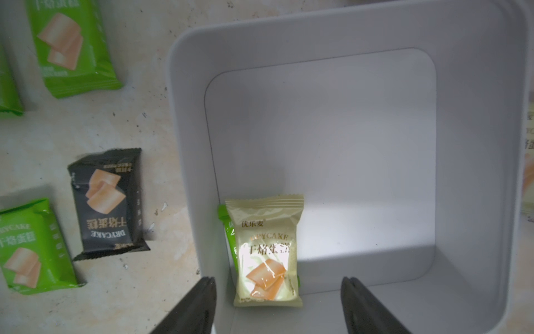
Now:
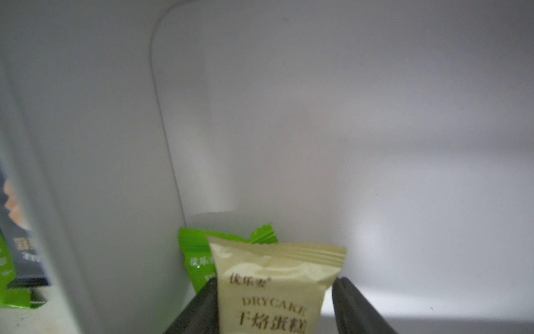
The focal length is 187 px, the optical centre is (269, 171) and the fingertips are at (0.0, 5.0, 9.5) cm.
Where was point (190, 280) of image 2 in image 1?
[227, 239]
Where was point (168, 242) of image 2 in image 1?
[212, 217]
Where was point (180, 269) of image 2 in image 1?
[222, 233]
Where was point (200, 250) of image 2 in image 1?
[228, 218]
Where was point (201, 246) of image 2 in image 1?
[228, 215]
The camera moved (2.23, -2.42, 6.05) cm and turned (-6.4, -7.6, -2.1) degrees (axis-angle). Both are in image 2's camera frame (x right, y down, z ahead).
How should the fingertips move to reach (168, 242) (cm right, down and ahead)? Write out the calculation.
Same point in image 1: (212, 217)
Lens distortion: small
Without the rotation = (212, 217) rotated by (6.4, 7.6, 2.1) degrees = (238, 193)
Disparity in x = 238 - 168 = 70 px
Pixels from centre = 238 - 269 = -31 px
Depth = (focal length * move right - pixels from centre * move ahead) / disparity = (187 * 2.23 - (-31) * 6.05) / 70 = (417.01 - (-187.55)) / 70 = 604.56 / 70 = 8.6 cm
Right of the camera ≈ -4.7 cm
Down from the camera ≈ 3.1 cm
Offset = (right, down, depth) - fingertips = (-4.7, 3.1, 8.6) - (0.0, 5.0, 9.5) = (-4.7, -1.9, -0.9) cm
Is that point where the fingertips would close? no
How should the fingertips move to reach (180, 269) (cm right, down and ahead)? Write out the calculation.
Same point in image 1: (222, 233)
Lens distortion: small
Without the rotation = (222, 233) rotated by (6.4, 7.6, 2.1) degrees = (247, 208)
Disparity in x = 247 - 180 = 67 px
Pixels from centre = 247 - 269 = -22 px
Depth = (focal length * move right - pixels from centre * move ahead) / disparity = (187 * 2.23 - (-22) * 6.05) / 67 = (417.01 - (-133.1)) / 67 = 550.11 / 67 = 8.2 cm
Right of the camera ≈ -3.9 cm
Down from the camera ≈ 4.0 cm
Offset = (right, down, depth) - fingertips = (-3.9, 4.0, 8.2) - (0.0, 5.0, 9.5) = (-3.9, -1.0, -1.3) cm
Is that point where the fingertips would close? maybe
